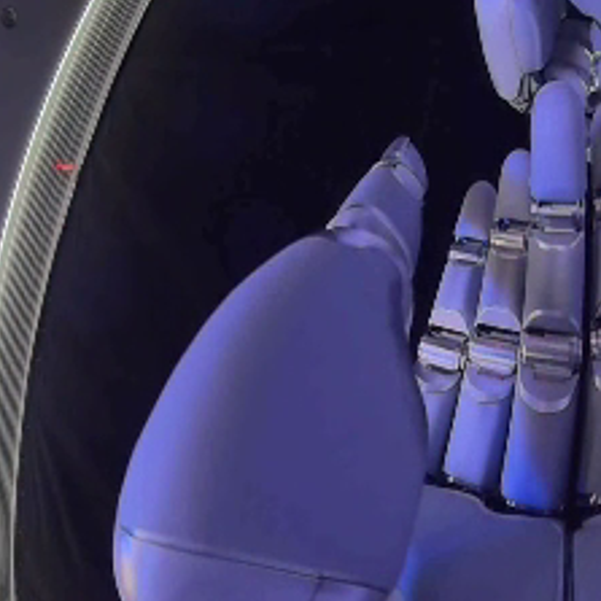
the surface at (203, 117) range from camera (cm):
91.9
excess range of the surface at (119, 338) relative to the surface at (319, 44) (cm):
16.4
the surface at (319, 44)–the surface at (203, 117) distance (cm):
34.6
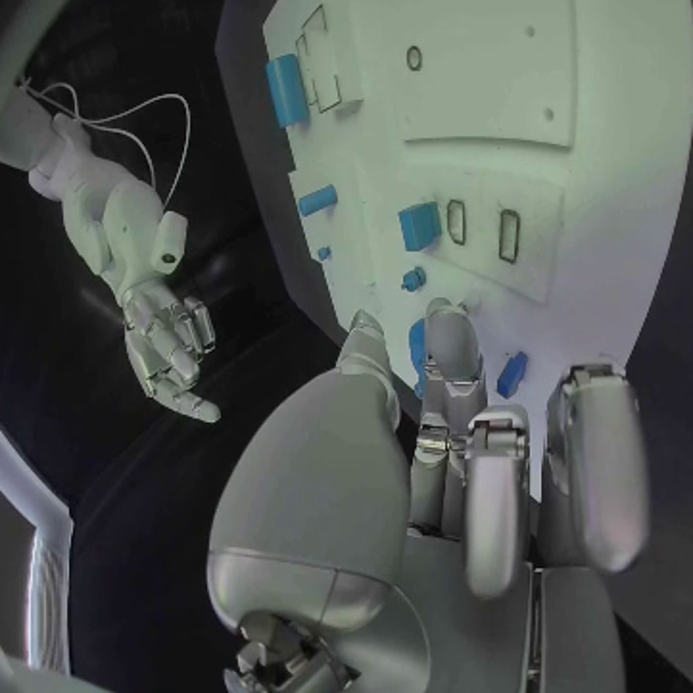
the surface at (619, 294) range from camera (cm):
8.1
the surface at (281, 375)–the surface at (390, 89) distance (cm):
85.7
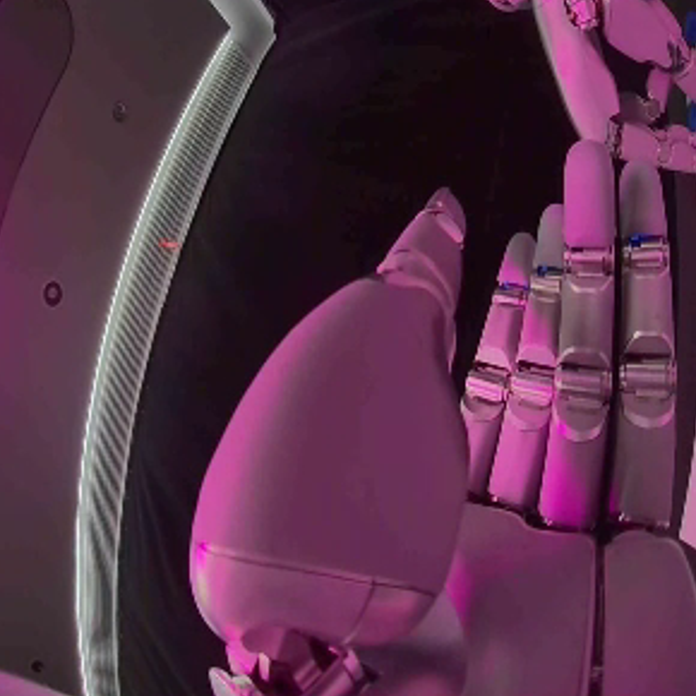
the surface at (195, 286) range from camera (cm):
115.4
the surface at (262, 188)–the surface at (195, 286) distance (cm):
38.2
